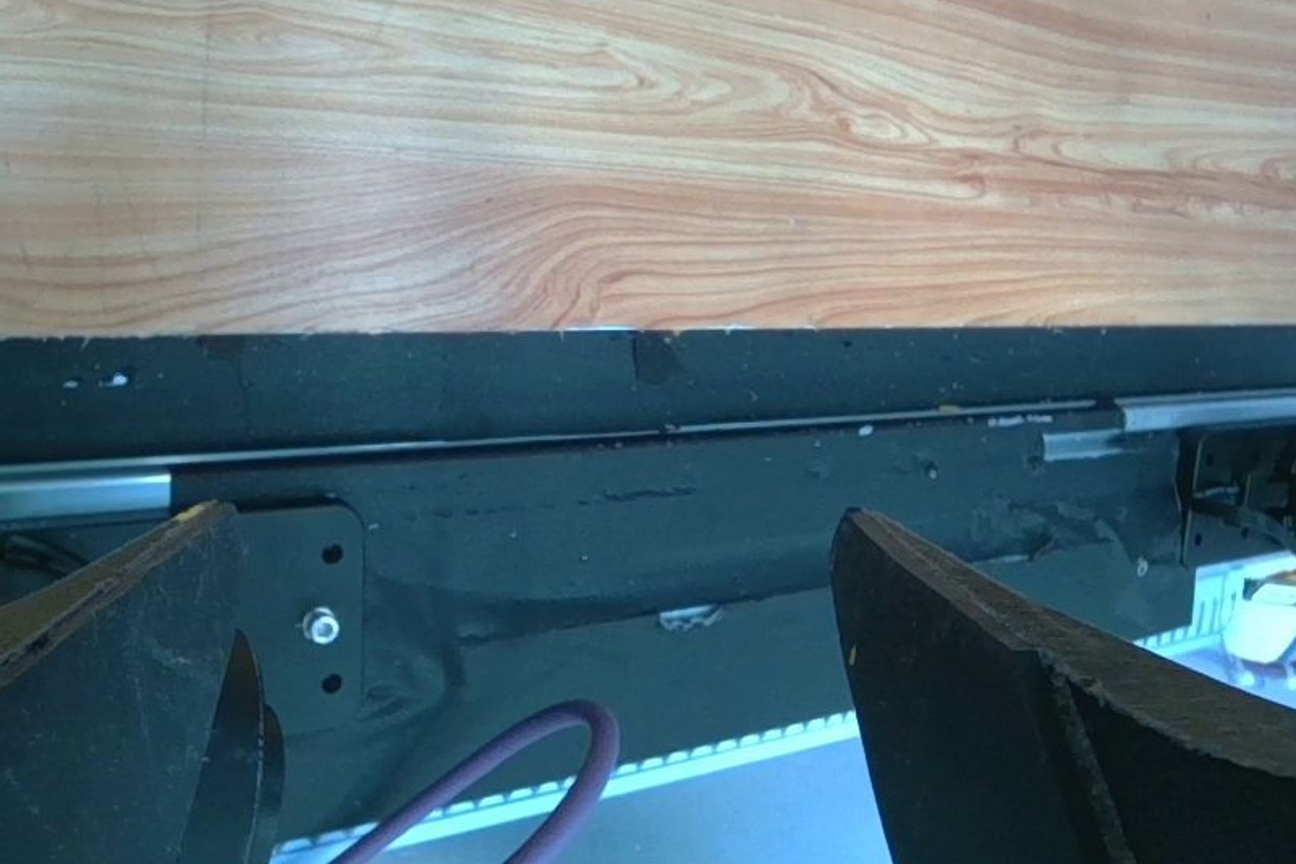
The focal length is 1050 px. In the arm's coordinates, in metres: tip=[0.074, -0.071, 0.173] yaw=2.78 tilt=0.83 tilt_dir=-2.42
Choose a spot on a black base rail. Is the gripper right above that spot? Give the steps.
Black base rail: at (586, 453)
Where the gripper would land: (258, 360)
Offset right in the image ~ 0.104 m
Offset up in the image ~ -0.035 m
Image right, in the arm's axes = (cos(yaw), sin(yaw)) = (cos(2.78), sin(2.78)) = (-0.935, 0.354)
Image up, in the arm's axes = (-sin(yaw), cos(yaw)) = (-0.354, -0.935)
Move = offset right * image right + offset up * image up = 0.104 * (-0.935, 0.354) + (-0.035) * (-0.354, -0.935) = (-0.085, 0.070) m
Goal = tip + move = (0.074, -0.071) + (-0.085, 0.070) = (-0.011, -0.001) m
Distance to move = sqrt((-0.085)**2 + 0.070**2) = 0.110 m
Lined up (within 0.02 m)? 0.110 >= 0.02, so no
